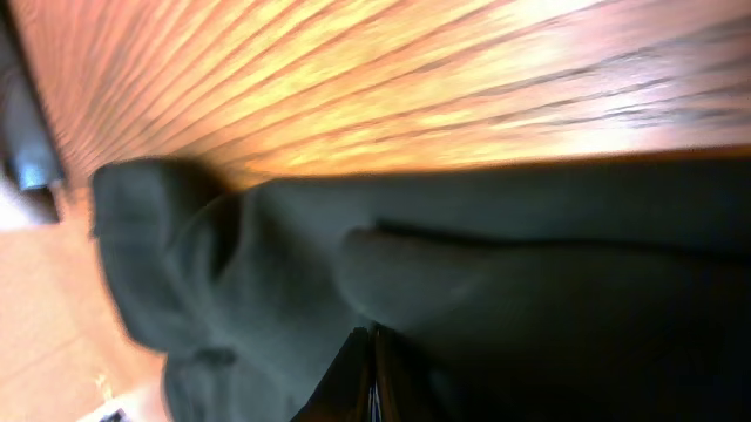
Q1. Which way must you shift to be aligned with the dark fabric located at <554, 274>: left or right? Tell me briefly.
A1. Confirmed: right.

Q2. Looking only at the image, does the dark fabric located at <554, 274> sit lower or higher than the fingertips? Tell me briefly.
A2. The dark fabric located at <554, 274> is higher in the image.

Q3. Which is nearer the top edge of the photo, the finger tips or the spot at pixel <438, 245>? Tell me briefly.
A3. The spot at pixel <438, 245> is closer to the top edge than the finger tips.

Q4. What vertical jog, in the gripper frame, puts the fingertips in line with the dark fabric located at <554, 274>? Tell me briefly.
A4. Nudge it 3.2 centimetres up.

